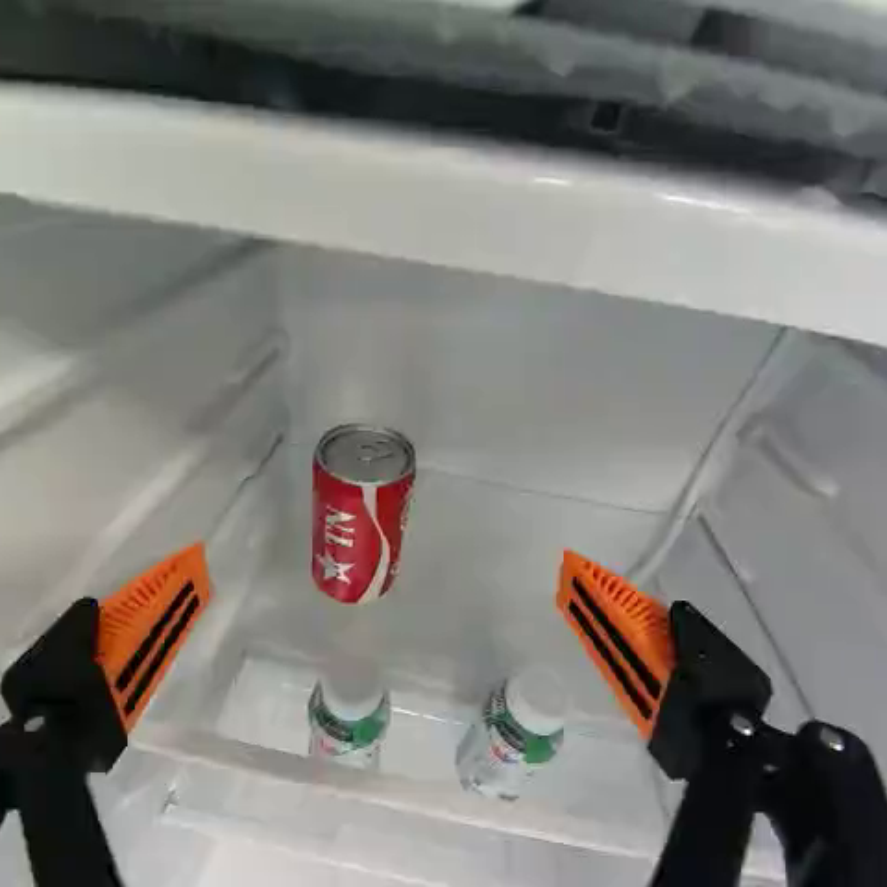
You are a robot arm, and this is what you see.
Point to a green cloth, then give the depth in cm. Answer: green cloth not found
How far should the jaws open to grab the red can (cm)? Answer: approximately 5cm
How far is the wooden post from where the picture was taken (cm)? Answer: wooden post not visible
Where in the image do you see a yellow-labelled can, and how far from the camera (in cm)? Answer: not in this picture
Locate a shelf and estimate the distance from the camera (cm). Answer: (501, 583), 46cm
